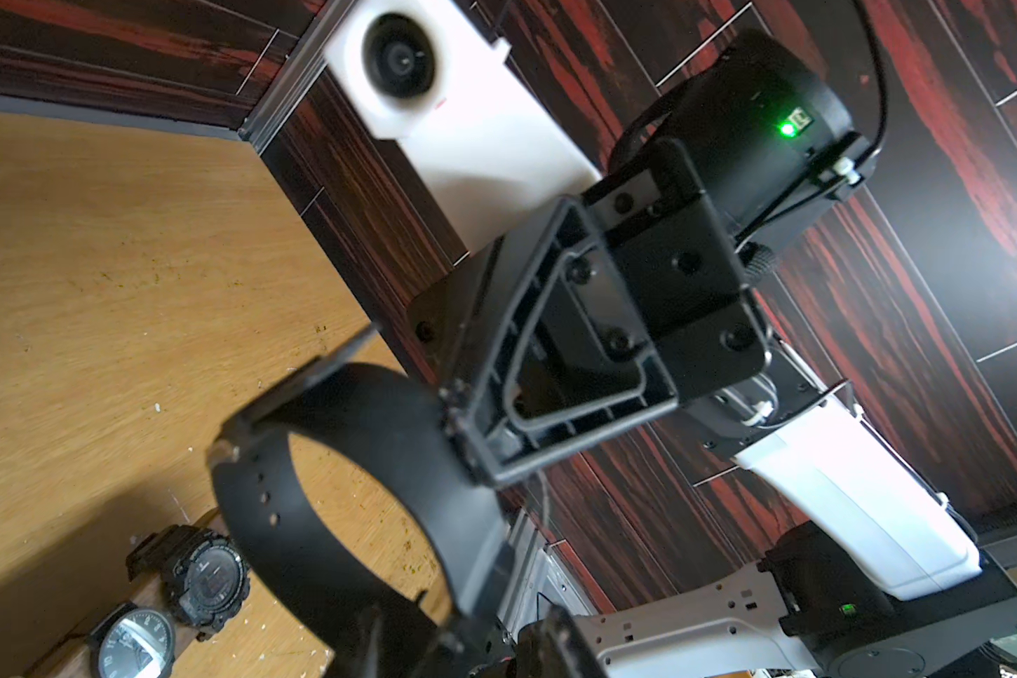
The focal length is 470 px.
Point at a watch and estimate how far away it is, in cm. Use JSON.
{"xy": [196, 561], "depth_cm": 29.5}
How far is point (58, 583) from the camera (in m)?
0.321
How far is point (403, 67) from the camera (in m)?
0.128
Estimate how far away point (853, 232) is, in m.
0.540
